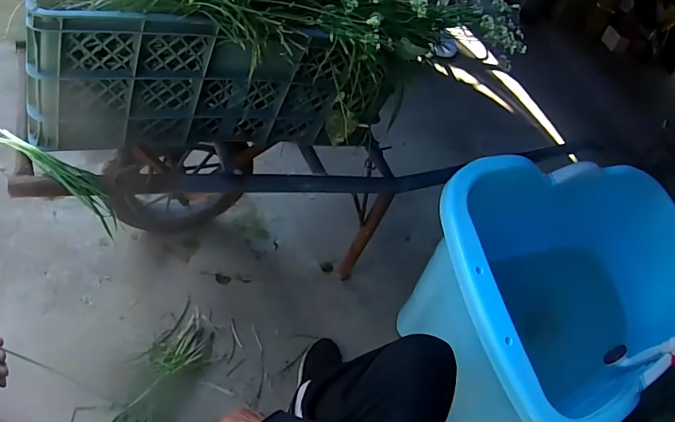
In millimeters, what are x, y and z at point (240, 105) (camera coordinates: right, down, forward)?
(-155, -176, 734)

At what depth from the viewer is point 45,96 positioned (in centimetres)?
54.5

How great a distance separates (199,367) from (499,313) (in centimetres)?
66.2

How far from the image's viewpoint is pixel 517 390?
619mm

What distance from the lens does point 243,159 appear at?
0.963 m

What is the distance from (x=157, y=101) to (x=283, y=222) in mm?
701

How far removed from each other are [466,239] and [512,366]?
0.217 meters

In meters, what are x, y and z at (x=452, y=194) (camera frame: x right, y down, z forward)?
(0.210, -0.030, 0.805)

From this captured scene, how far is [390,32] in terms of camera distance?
28.69 inches

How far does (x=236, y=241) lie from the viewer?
3.951ft

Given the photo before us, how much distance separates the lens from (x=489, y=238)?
2.384m

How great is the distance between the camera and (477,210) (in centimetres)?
223.4

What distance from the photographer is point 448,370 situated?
0.597 meters

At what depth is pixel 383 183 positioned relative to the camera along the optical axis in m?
0.922

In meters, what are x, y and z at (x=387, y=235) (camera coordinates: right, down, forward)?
(0.147, 0.068, 1.310)
